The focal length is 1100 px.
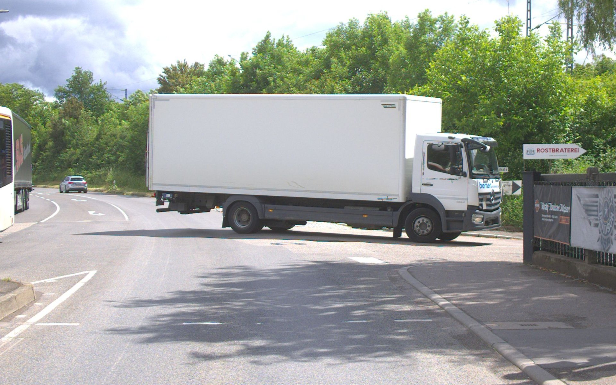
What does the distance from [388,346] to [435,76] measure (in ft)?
107

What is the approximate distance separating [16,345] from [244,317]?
8.65 ft

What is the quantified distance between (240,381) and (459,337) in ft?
9.05

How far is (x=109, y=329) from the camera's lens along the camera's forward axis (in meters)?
10.6

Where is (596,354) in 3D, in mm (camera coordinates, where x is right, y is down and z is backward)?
(2304, 1304, -8703)

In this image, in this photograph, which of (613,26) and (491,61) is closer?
(613,26)

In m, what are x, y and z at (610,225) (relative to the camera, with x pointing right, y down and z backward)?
(3.79, 0.45, -13.70)

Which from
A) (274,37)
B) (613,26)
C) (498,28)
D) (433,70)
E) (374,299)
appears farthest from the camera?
(274,37)

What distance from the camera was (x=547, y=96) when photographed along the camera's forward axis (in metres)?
36.3

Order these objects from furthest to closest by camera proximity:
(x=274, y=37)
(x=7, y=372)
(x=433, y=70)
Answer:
(x=274, y=37), (x=433, y=70), (x=7, y=372)

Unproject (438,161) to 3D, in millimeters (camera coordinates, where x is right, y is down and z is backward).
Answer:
(3267, -660, -27043)

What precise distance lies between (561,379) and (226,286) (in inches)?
293

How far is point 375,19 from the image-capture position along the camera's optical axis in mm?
49320

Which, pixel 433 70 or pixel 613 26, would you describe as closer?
pixel 613 26

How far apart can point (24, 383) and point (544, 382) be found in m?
3.69

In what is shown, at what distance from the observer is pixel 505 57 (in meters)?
35.9

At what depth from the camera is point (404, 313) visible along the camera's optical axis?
11562 mm

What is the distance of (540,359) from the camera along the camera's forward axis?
8514mm

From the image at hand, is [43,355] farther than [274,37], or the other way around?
[274,37]

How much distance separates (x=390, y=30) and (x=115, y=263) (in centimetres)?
3238

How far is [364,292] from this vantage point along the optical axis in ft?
44.9

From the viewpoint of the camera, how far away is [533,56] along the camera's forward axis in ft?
120

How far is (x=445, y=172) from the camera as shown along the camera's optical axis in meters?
26.9
